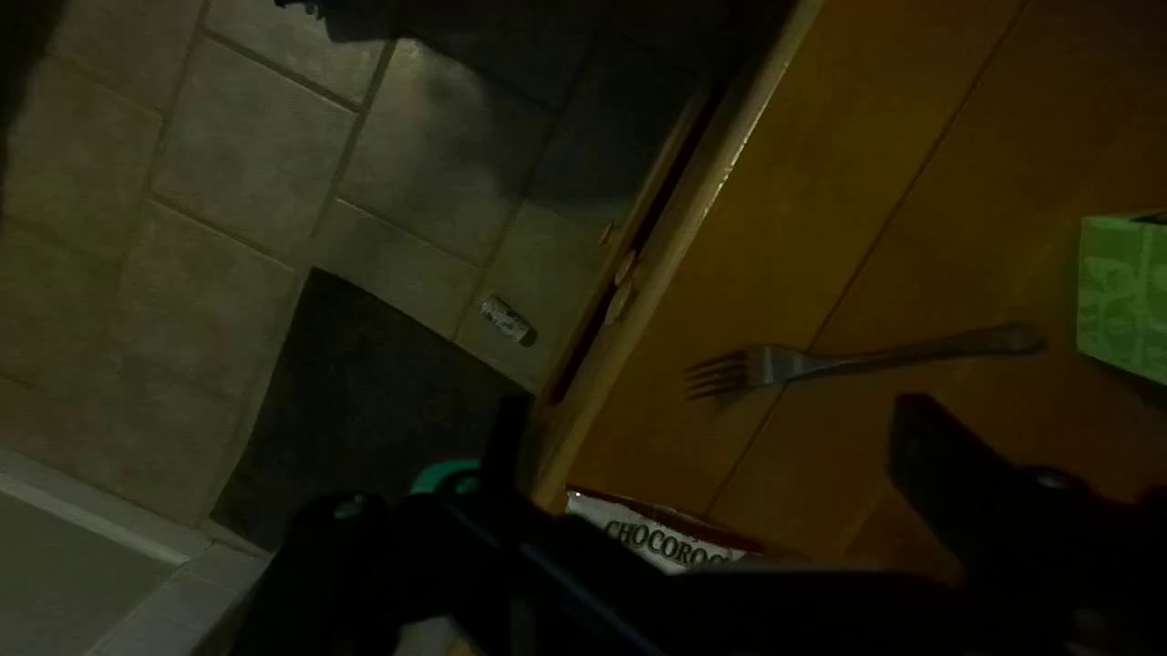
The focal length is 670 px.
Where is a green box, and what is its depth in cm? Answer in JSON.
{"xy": [1120, 301], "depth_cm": 32.5}
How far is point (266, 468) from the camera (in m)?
1.30
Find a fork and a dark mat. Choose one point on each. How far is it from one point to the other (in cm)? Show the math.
Fork: pixel (801, 364), depth ~ 35.7 cm
Dark mat: pixel (365, 402), depth ~ 124.5 cm
Offset across the image ~ 54.0 cm
Depth offset = 124.5 - 35.7 = 88.8 cm
Total distance = sqrt(offset across the image**2 + depth offset**2) = sqrt(54.0**2 + 88.8**2) = 103.9 cm
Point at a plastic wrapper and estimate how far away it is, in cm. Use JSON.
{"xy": [653, 536], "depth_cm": 35.2}
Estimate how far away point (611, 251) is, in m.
0.90
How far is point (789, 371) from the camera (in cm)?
35.7
